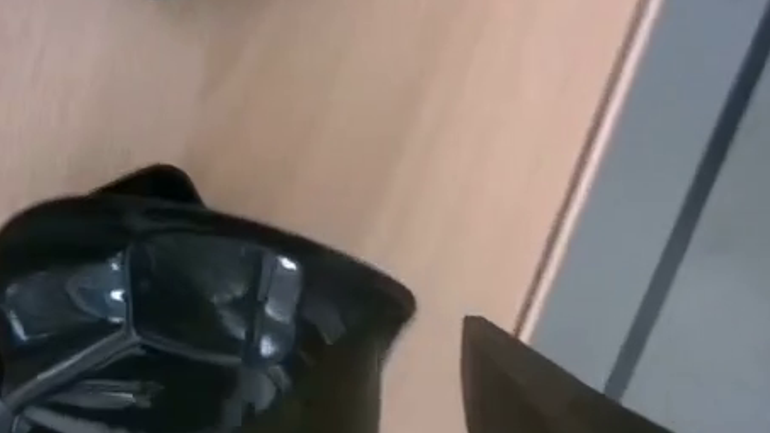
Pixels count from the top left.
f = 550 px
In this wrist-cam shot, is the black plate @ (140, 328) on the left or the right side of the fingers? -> left
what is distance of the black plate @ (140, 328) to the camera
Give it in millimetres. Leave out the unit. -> 108
